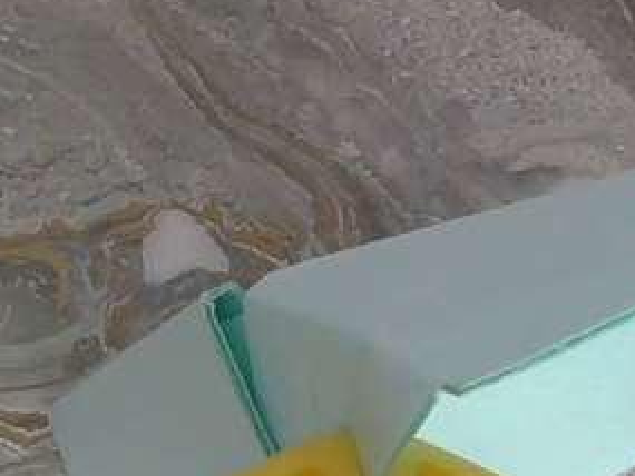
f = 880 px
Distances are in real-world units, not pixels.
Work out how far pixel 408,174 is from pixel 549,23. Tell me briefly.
About 0.087 m, straight-line.
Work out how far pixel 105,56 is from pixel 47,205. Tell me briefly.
About 0.041 m, straight-line.
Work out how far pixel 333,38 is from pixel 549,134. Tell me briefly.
About 0.081 m, straight-line.
